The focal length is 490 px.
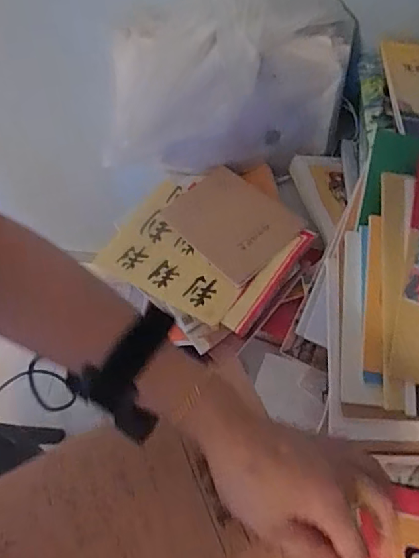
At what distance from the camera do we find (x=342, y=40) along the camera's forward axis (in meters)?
0.68

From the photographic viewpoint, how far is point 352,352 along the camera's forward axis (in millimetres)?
524

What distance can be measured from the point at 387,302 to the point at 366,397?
100 millimetres

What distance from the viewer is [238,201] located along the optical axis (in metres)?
0.76

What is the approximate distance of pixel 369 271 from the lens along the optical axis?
532 millimetres

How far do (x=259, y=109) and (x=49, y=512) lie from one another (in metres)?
0.55

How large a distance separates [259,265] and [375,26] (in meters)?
0.38

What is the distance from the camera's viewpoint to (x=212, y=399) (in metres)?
0.31

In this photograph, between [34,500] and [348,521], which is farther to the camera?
[34,500]

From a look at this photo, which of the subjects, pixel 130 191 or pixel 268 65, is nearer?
pixel 268 65

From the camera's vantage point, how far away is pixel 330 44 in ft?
2.21

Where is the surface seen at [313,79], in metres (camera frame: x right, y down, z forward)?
(0.151, -0.291, 0.690)

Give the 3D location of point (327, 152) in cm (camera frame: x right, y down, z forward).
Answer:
(19.5, -20.9, 78.9)

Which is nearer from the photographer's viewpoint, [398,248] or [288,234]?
[398,248]

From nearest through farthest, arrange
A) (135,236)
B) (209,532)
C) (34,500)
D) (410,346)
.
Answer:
1. (209,532)
2. (34,500)
3. (410,346)
4. (135,236)

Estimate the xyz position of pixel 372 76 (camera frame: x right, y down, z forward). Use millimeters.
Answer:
(242, -302, 705)

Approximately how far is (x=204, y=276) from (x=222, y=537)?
1.344 feet

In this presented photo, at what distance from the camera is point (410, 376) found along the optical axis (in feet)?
1.65

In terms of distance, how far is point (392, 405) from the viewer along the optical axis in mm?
500

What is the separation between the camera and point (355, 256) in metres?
0.55

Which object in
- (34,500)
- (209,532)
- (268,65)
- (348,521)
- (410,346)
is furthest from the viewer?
(268,65)

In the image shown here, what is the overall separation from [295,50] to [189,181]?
264 mm

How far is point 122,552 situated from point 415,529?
0.35 metres
